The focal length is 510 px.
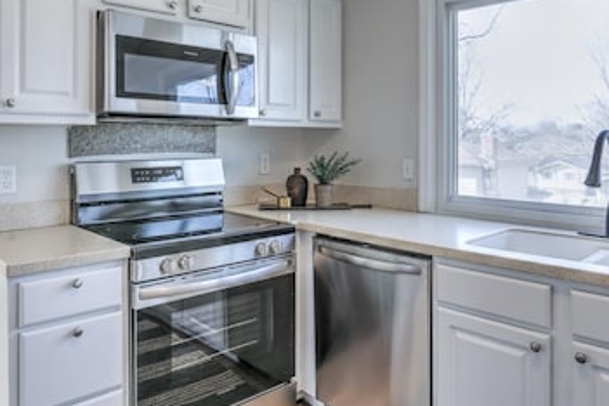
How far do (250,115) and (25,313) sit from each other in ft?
4.34

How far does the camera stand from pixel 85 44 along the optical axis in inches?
78.7

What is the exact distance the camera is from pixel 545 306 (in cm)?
166

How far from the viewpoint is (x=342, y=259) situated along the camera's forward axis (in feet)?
7.31

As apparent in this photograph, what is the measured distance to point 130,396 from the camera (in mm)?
1919

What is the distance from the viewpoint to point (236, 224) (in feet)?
7.50

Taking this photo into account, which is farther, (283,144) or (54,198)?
(283,144)

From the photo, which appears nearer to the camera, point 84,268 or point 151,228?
point 84,268

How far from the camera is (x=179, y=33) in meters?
2.18

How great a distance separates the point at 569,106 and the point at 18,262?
88.8 inches

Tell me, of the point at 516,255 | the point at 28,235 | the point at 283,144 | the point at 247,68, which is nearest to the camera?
the point at 516,255

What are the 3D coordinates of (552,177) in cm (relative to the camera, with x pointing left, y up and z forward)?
(-113, 12, 232)

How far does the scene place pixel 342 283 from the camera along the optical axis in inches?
88.5

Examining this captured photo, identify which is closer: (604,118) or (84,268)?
(84,268)

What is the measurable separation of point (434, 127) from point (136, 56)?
153 cm

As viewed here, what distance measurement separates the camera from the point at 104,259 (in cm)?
177

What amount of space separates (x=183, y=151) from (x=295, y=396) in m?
1.30

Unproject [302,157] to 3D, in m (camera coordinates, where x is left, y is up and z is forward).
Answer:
(0.01, 0.30, 3.23)

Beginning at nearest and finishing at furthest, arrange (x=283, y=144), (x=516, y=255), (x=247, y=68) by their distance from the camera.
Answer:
1. (x=516, y=255)
2. (x=247, y=68)
3. (x=283, y=144)

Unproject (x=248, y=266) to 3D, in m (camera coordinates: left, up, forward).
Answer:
(0.23, -0.25, 2.17)

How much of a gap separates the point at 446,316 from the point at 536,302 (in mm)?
352

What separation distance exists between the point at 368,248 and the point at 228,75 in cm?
103

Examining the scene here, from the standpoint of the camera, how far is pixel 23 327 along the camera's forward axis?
5.41 ft
